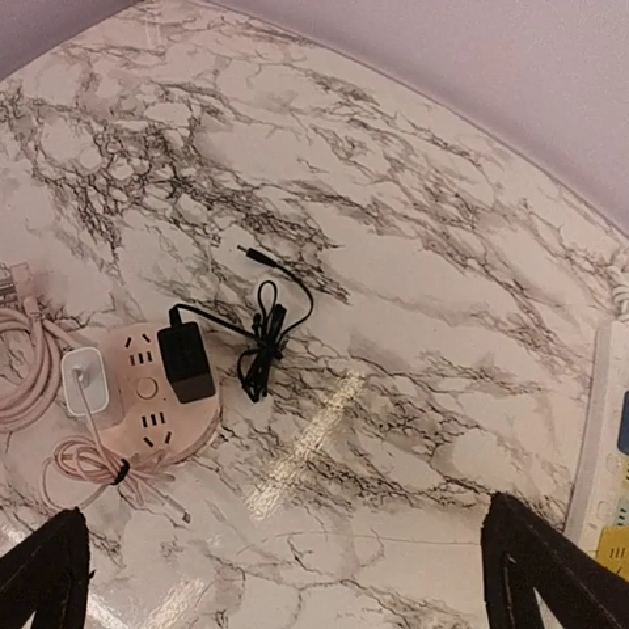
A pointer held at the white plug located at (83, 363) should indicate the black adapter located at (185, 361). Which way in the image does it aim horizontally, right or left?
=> Right.
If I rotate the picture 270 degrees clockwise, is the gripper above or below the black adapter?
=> Above.
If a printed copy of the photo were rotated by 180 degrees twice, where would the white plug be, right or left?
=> Left.
